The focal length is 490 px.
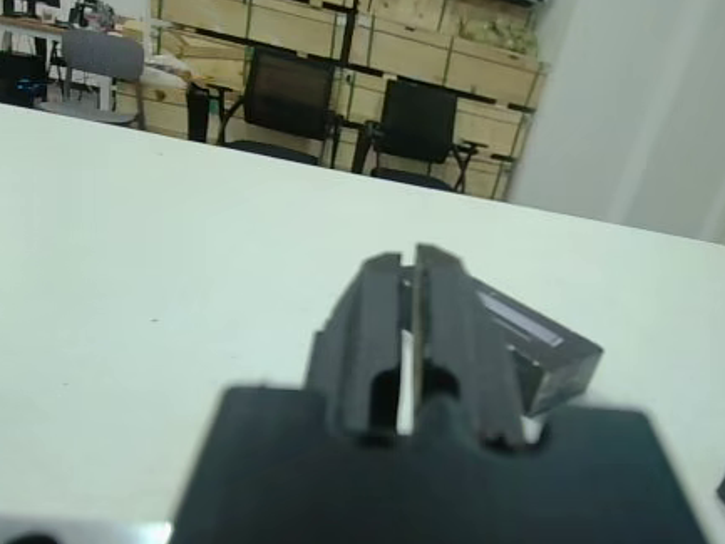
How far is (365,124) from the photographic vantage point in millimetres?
2703

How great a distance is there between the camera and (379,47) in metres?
2.912

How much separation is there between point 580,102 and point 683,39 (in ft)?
1.839

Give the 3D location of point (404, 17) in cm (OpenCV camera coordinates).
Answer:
(24.5, -145.8, 292.8)

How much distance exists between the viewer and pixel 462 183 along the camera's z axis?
2848 millimetres

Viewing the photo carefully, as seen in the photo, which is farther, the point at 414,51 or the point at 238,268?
the point at 414,51

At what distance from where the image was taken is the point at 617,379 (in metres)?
0.261

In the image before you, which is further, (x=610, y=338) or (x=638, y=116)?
(x=638, y=116)

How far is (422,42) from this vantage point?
289.1 centimetres

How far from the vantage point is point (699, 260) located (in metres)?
0.623

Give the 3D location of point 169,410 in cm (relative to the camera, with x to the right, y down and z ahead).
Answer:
(-6.8, 5.0, 17.9)

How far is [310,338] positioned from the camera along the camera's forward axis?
246mm

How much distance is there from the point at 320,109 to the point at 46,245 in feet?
8.307

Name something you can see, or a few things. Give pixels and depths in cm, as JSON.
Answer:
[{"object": "lid", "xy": [539, 347], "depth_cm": 22.4}]

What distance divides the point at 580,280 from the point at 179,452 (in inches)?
14.65

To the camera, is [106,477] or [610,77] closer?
[106,477]

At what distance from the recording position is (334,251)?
0.380m

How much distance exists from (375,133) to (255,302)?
250.2 cm
